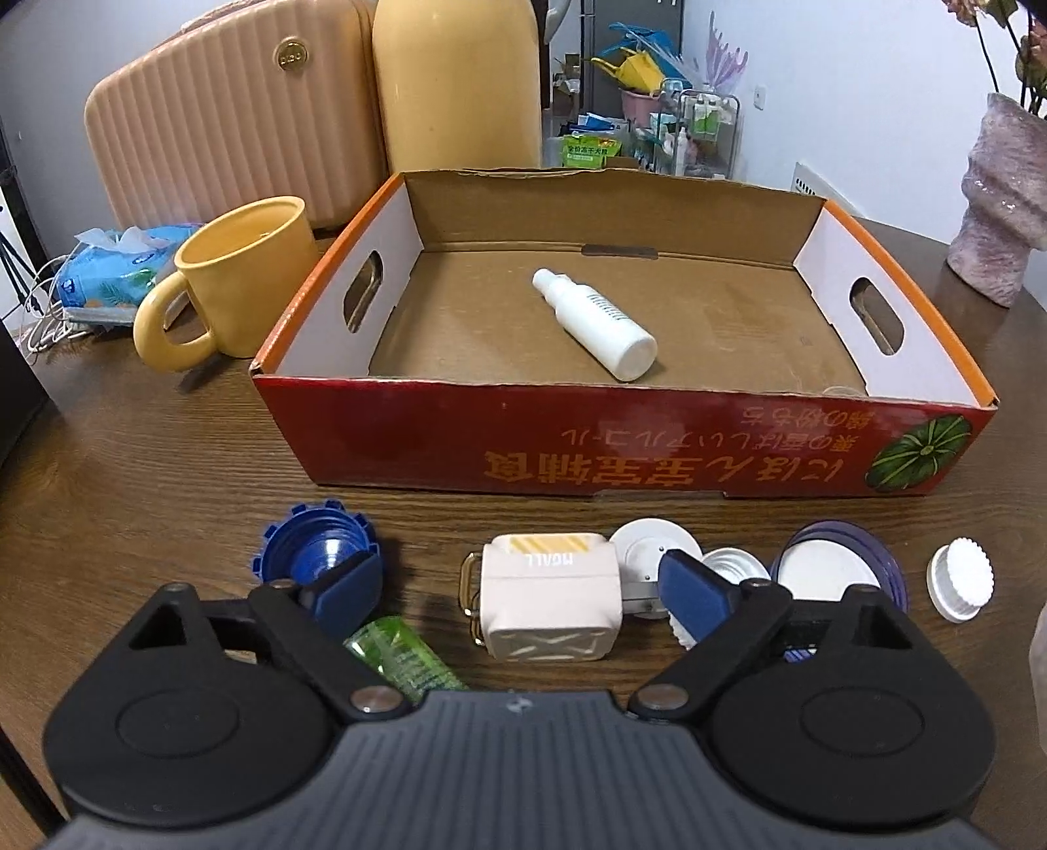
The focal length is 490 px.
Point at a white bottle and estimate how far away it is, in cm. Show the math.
Position in the image: (595, 323)
Edge pixels: (574, 339), (610, 301)
Size in the image = √((610 - 574)² + (339 - 301)²) = 52 px
Physical size ≈ 2.8 cm
Distance from the camera = focal length × physical size / size in the image = 490 × 2.8 / 52 = 26.4 cm
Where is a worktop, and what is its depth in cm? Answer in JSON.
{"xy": [130, 510], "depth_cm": 20.9}
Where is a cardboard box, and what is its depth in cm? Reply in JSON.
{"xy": [622, 445], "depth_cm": 17.7}
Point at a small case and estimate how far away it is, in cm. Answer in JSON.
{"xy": [550, 597], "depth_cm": 14.1}
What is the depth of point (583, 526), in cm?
20.1
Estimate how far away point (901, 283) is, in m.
0.217
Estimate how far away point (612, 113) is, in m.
2.377
